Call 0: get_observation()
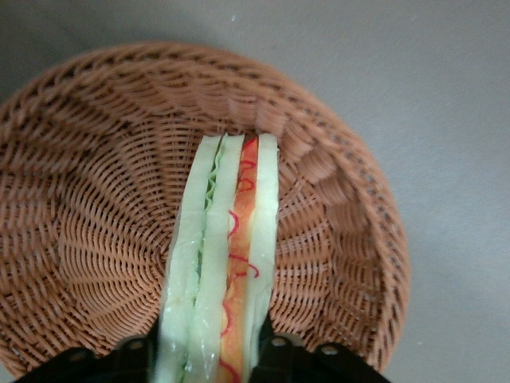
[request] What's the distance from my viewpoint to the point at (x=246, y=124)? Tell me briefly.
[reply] Around 7.8 inches.
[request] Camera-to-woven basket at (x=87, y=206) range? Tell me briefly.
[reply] Looks like 8.8 inches.
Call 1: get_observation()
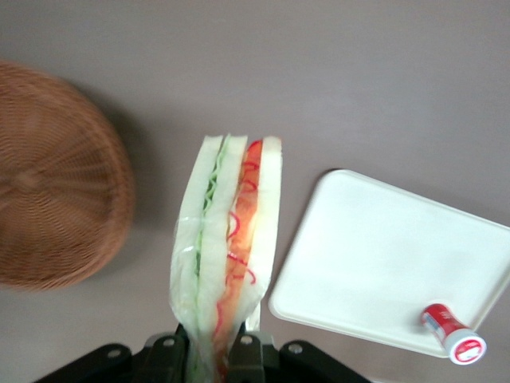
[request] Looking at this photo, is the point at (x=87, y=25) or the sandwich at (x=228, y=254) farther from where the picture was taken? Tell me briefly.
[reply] That's the point at (x=87, y=25).
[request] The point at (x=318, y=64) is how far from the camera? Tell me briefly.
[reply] 16.2 inches or so.
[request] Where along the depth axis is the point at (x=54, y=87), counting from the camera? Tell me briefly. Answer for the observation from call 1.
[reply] Approximately 14.4 inches.
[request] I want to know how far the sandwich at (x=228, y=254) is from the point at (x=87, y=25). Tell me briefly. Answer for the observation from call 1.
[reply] About 15.6 inches apart.
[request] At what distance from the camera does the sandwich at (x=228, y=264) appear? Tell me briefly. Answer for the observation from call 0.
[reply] I'd say 5.5 inches.
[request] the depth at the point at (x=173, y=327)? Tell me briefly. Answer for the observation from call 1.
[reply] Maybe 19.9 inches.
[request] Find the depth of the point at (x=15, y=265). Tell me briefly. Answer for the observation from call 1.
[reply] Looks like 16.4 inches.
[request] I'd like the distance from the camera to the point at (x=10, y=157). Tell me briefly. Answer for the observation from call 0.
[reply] Depth: 7.4 inches.
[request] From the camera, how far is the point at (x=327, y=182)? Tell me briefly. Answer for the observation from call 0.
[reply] I'd say 7.8 inches.
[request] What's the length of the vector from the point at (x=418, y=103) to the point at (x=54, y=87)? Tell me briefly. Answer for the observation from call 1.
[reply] My estimate is 18.7 inches.
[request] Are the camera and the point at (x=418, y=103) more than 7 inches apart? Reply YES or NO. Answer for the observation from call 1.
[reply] YES
